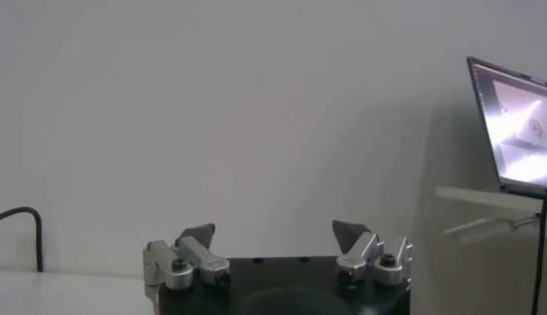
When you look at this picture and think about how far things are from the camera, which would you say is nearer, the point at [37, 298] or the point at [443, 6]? The point at [37, 298] is nearer.
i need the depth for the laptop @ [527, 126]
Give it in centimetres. I'd estimate 63 cm.
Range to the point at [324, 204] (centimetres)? 62 cm, roughly.
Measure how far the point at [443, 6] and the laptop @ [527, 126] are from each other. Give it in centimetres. Approximately 31 cm.
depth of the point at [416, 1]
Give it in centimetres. Depth: 68 cm.
